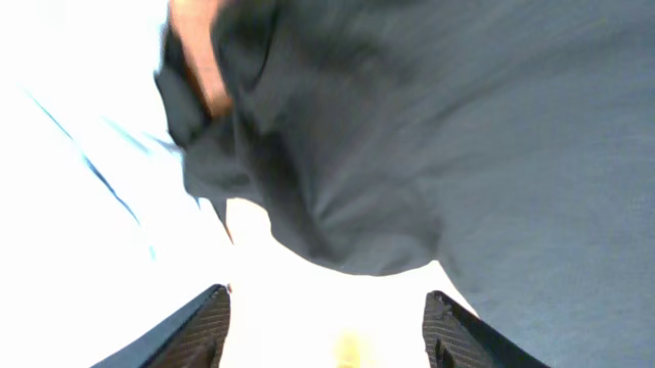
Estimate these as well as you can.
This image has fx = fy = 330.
* **the black fabric @ 435,133 horizontal offset from tool tip (centimeters; positive means left):** -6.1
* **the black fabric @ 435,133 depth value (centimeters):** 18.7
